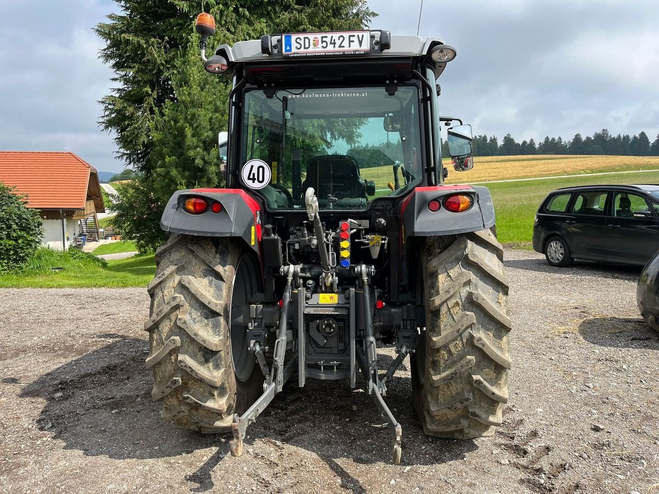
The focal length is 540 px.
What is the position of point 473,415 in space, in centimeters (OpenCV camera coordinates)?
(82, 96, 308)

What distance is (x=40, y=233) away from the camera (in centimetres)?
1528

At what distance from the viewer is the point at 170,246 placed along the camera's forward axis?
339 centimetres

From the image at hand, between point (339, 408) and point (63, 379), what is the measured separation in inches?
109

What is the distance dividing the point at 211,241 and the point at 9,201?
14.0 m

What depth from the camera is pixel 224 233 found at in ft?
10.5

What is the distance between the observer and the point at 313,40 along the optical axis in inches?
141

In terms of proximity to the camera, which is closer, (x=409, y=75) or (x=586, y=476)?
(x=586, y=476)

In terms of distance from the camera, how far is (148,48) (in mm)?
20672

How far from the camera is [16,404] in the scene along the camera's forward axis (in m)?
4.41

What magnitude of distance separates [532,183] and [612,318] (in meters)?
42.7

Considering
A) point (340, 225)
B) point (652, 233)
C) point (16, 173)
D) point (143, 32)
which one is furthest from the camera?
point (16, 173)

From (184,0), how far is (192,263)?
19997 millimetres

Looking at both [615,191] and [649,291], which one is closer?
[649,291]

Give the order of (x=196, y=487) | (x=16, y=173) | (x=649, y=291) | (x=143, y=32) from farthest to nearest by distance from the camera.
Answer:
(x=16, y=173), (x=143, y=32), (x=649, y=291), (x=196, y=487)

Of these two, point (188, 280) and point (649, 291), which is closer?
point (188, 280)

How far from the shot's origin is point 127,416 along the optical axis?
4062 millimetres

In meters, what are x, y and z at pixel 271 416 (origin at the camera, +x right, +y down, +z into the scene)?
(-0.42, 1.23, 3.91)

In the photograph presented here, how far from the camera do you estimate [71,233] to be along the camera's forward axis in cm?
3431

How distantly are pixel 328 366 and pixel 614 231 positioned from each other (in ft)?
30.6

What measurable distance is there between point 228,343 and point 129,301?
7.16 meters

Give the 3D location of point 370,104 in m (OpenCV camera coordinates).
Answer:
(0.29, -1.02, 3.85)

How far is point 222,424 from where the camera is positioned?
323 cm
